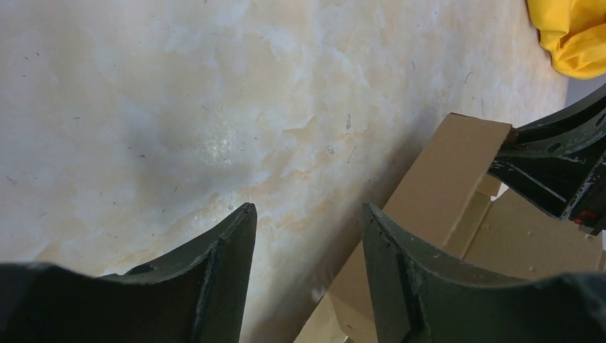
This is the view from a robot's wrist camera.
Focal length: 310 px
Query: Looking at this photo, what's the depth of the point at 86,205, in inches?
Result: 5.1 in
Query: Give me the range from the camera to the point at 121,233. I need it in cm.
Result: 14.0 cm
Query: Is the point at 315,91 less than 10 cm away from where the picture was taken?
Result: no
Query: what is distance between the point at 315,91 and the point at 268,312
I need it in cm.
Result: 14.8 cm
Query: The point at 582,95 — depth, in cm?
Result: 62.0 cm
